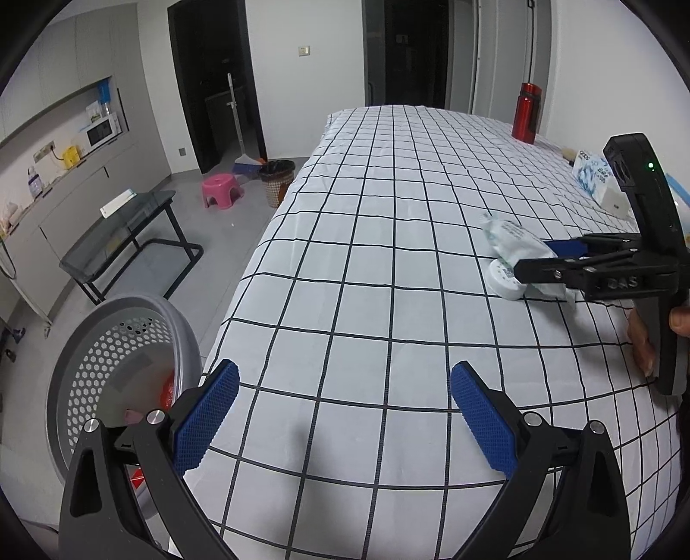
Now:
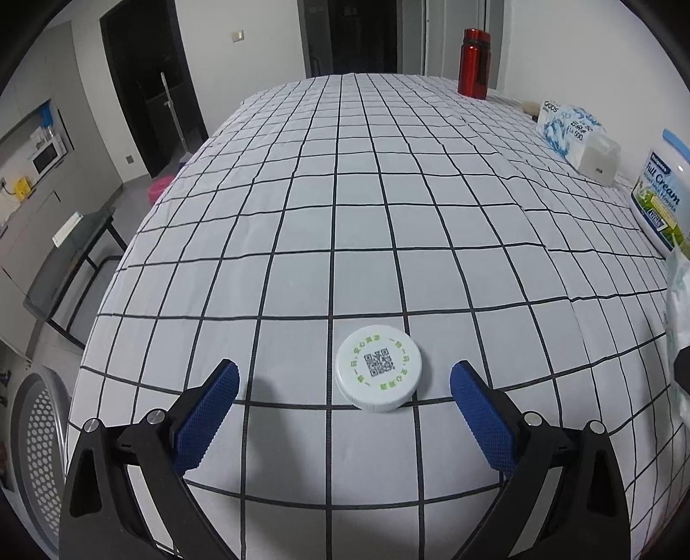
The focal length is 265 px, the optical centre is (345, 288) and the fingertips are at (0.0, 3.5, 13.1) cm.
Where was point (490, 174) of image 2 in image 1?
[542, 201]
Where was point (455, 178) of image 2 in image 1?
[521, 201]
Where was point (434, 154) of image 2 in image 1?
[507, 184]
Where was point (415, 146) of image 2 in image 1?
[495, 177]
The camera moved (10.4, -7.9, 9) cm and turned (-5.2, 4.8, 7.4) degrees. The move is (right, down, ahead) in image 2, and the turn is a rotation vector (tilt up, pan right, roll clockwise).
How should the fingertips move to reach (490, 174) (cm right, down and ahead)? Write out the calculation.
Match in image 1: (542, 201)
Lens distortion: too large to triangulate
Depth: about 21.3 cm
Right of the camera: about 14.1 cm
Down from the camera: about -11.1 cm
From the fingertips = (right, down, depth) - fingertips = (14.1, -11.1, 21.3) - (0.0, 3.5, 13.1) = (14.1, -14.6, 8.2) cm
Would the fingertips close on that exact spot? no
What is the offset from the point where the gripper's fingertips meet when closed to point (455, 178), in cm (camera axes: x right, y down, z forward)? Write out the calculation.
Match in image 1: (521, 201)
Lens distortion: too large to triangulate
Depth: about 21.0 cm
Right of the camera: about 9.9 cm
Down from the camera: about -9.9 cm
From the fingertips = (right, down, depth) - fingertips = (9.9, -9.9, 21.0) - (0.0, 3.5, 13.1) = (9.9, -13.4, 7.9) cm
Would the fingertips close on that exact spot? no
